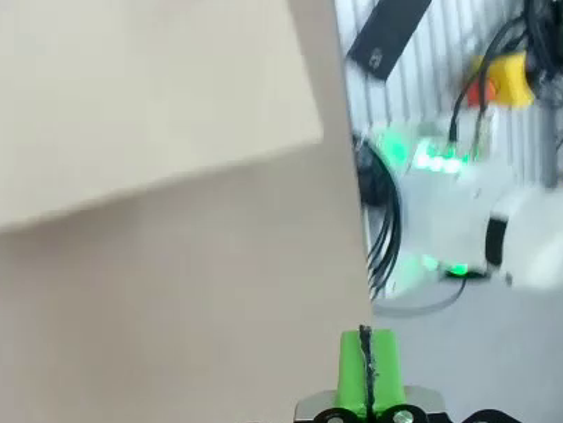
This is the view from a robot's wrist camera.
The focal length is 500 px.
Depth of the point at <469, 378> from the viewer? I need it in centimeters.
Its depth is about 196.9 cm.

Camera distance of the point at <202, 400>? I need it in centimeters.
43.5 cm from the camera.

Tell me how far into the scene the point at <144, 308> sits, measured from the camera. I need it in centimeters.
It's about 39.5 cm away.

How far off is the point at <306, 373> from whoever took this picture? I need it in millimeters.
Looks like 480 mm.

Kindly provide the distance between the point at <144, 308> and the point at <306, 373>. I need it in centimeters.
Roughly 18.0 cm in a straight line.

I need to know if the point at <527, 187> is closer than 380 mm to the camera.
No

